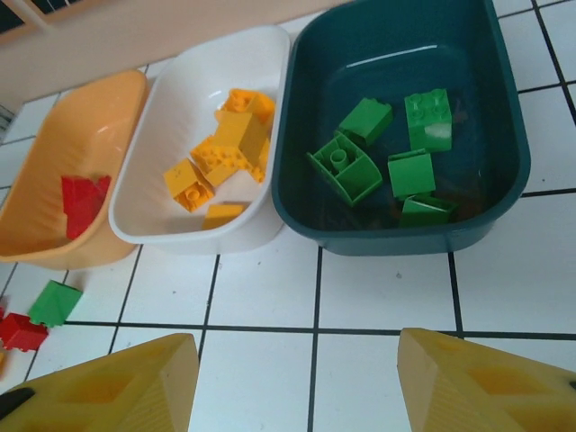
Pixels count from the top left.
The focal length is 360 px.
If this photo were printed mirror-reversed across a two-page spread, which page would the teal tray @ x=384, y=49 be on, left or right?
Left
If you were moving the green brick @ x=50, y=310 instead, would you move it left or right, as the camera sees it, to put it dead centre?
Right
